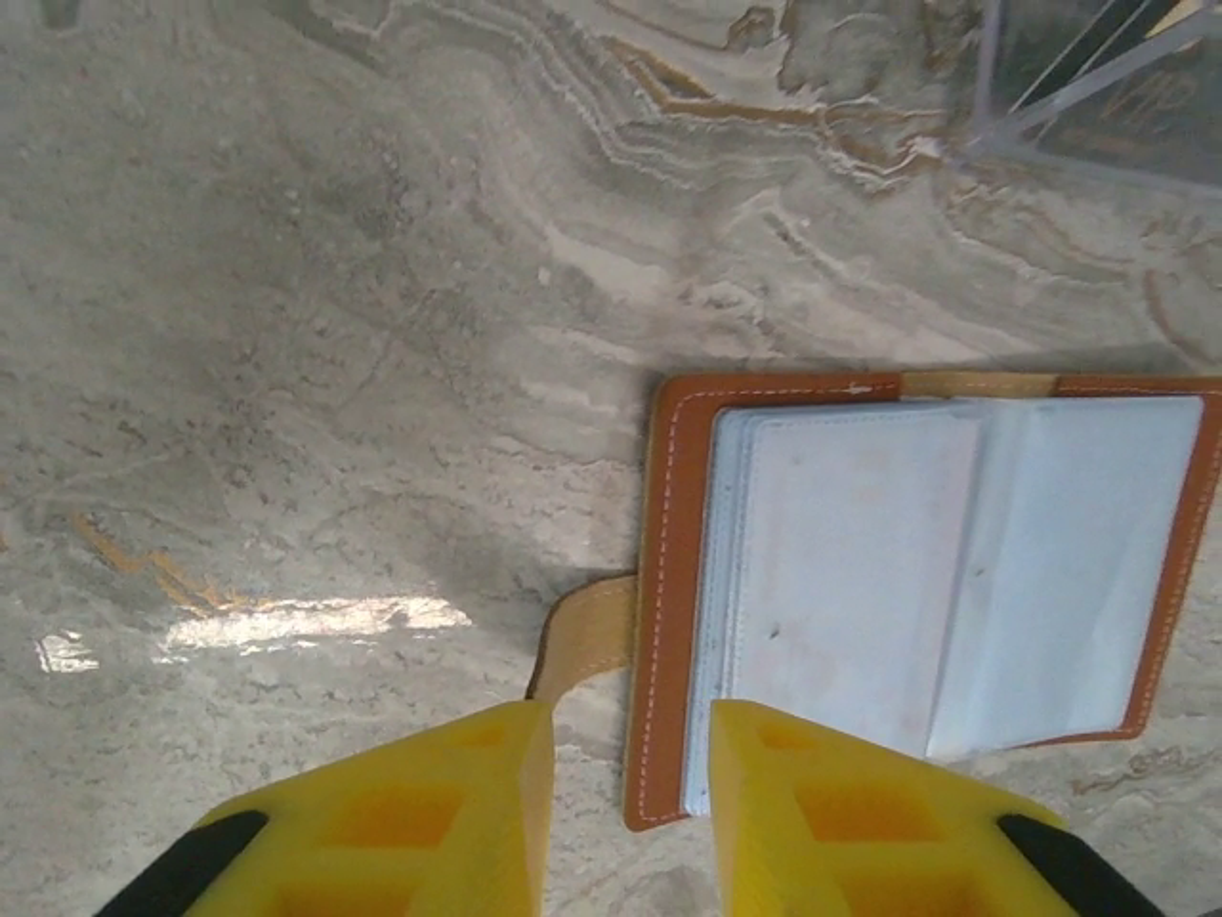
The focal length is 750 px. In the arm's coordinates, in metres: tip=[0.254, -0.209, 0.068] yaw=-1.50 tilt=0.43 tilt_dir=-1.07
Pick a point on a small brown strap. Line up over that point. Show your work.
Small brown strap: at (587, 631)
Going straight down, the gripper lands at: (516, 568)
Gap right in the picture ≈ 0.013 m
Gap up in the picture ≈ -0.014 m
Picture right, in the arm's axes = (cos(yaw), sin(yaw)) = (cos(-1.50), sin(-1.50)) = (0.071, -0.997)
Picture up, in the arm's axes = (-sin(yaw), cos(yaw)) = (0.997, 0.071)
Move = gap right · picture right + gap up · picture up = 0.013 · (0.071, -0.997) + (-0.014) · (0.997, 0.071) = (-0.013, -0.014) m
New position = tip + move = (0.254, -0.209) + (-0.013, -0.014) = (0.241, -0.223) m
Length of the move = √((-0.013)² + (-0.014)²) = 0.019 m
Lined up before the move (within 0.02 m)? 0.019 < 0.02, so yes
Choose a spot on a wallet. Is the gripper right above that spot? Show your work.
Wallet: at (936, 564)
Going straight down, the gripper lands at: (516, 568)
Gap right in the picture ≈ 0.094 m
Gap up in the picture ≈ -0.010 m
Picture right, in the arm's axes = (cos(yaw), sin(yaw)) = (cos(-1.50), sin(-1.50)) = (0.071, -0.997)
Picture up, in the arm's axes = (-sin(yaw), cos(yaw)) = (0.997, 0.071)
Move = gap right · picture right + gap up · picture up = 0.094 · (0.071, -0.997) + (-0.010) · (0.997, 0.071) = (-0.003, -0.094) m
New position = tip + move = (0.254, -0.209) + (-0.003, -0.094) = (0.251, -0.303) m
Length of the move = √((-0.003)² + (-0.094)²) = 0.094 m
Lined up (within 0.02 m)? 0.094 ≥ 0.02, so no
